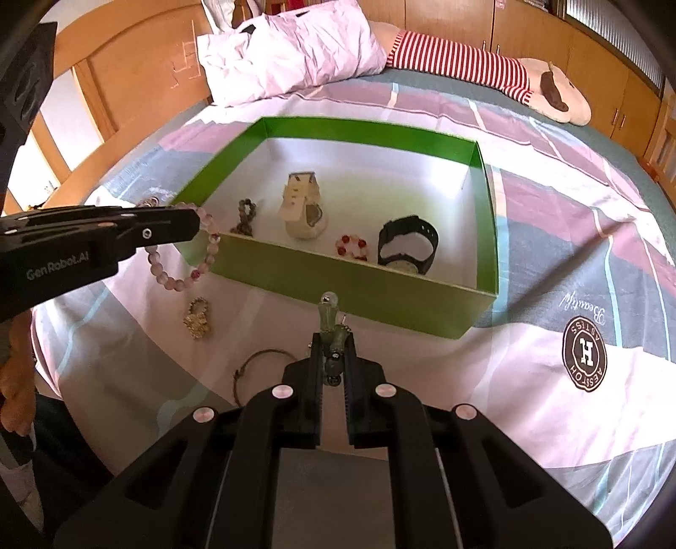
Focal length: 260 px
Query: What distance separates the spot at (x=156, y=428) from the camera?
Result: About 15.7 centimetres.
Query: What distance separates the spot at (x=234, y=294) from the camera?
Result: About 23.0 centimetres.
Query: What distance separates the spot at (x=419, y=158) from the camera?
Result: About 28.0 centimetres.
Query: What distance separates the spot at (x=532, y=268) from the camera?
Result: About 22.1 centimetres.
